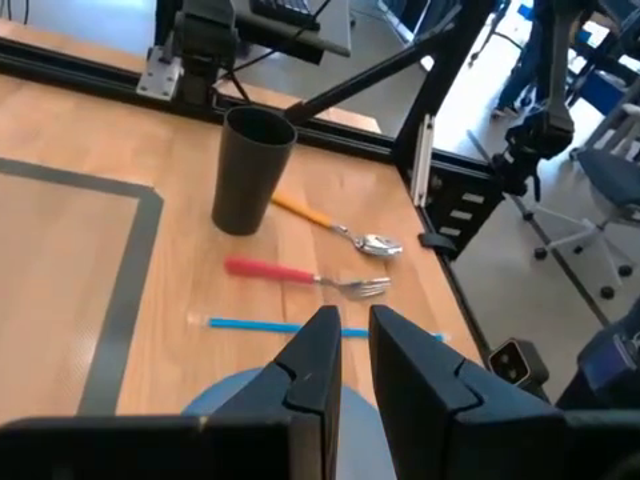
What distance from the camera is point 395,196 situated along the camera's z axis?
0.695m

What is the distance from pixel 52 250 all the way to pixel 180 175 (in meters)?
0.191

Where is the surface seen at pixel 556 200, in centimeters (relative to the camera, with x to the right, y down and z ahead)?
(166.8, -27.7, 306.5)

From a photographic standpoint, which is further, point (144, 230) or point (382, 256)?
point (382, 256)

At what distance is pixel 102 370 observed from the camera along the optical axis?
0.339 m

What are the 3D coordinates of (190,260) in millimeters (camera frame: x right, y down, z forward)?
(-137, 22, 453)

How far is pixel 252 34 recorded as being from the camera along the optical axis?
37.06 inches

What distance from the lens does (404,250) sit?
0.598 m

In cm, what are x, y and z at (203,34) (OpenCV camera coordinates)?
(-16.0, -28.3, 59.0)

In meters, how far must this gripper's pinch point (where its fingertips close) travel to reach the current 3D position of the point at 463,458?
0.055

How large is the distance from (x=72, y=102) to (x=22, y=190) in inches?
8.02

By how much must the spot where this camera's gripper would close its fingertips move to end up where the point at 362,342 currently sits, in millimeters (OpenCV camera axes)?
(36, 86, 342)

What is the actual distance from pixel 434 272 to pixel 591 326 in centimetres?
201.6

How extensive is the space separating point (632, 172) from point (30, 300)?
9.270 ft

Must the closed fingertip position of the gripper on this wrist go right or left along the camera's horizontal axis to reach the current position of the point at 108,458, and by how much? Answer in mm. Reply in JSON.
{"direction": "left", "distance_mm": 26}

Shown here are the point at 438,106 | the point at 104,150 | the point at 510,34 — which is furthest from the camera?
the point at 510,34

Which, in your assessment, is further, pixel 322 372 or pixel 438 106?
pixel 438 106

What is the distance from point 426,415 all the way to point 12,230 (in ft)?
1.516

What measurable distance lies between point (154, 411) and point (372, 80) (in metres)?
0.547

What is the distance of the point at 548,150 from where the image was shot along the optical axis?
796 millimetres

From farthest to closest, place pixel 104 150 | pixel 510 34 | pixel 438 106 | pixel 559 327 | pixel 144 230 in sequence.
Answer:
pixel 510 34 → pixel 559 327 → pixel 438 106 → pixel 104 150 → pixel 144 230

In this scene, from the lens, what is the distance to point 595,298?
2.342 meters

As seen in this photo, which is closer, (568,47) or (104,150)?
(104,150)

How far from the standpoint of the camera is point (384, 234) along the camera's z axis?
61.0cm

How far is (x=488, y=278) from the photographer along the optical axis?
2153mm

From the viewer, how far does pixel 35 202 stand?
0.440m

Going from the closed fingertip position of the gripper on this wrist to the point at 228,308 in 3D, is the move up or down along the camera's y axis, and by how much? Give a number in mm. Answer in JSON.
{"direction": "down", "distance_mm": 48}
